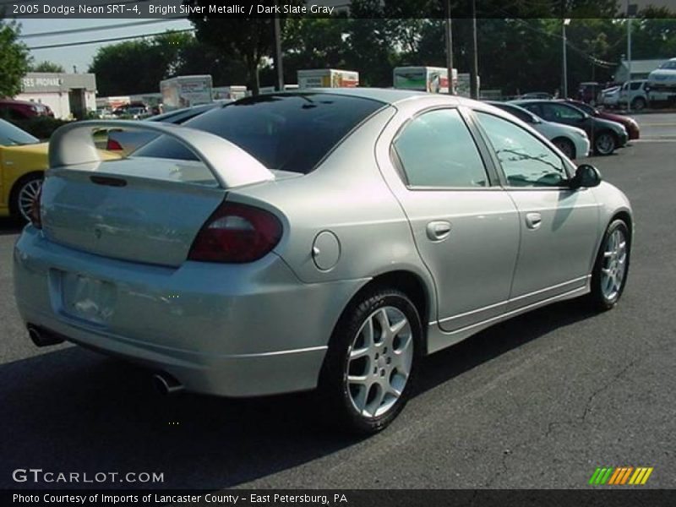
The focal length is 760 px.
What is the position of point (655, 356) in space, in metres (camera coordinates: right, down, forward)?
(1.92, 0.62, 4.61)

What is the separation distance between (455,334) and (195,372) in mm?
1532

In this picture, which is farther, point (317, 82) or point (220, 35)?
point (317, 82)

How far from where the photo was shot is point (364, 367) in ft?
11.4

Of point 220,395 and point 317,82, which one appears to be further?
point 317,82

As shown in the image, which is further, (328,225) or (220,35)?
(220,35)

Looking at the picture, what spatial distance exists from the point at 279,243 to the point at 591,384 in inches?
82.8

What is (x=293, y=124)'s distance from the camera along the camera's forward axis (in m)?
3.93

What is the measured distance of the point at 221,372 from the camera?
9.86 feet

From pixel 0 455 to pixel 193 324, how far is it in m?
1.14

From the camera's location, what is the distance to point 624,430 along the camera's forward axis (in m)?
3.60

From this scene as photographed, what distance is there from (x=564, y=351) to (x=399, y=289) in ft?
5.29

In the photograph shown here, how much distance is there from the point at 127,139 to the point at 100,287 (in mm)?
6601

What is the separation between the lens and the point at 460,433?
11.7 feet

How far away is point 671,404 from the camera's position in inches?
153

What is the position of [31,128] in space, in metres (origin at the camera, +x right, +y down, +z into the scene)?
(-7.91, -3.22, 19.73)

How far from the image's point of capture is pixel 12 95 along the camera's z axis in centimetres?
3334

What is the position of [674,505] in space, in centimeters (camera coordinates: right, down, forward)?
(130, 98, 295)

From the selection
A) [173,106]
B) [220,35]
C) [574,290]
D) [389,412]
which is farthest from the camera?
[173,106]

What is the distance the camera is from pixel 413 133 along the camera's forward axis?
3.97 m

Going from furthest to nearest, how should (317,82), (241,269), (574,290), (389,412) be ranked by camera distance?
(317,82) → (574,290) → (389,412) → (241,269)

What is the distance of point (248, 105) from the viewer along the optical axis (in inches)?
173

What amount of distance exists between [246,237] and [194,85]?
35768 millimetres
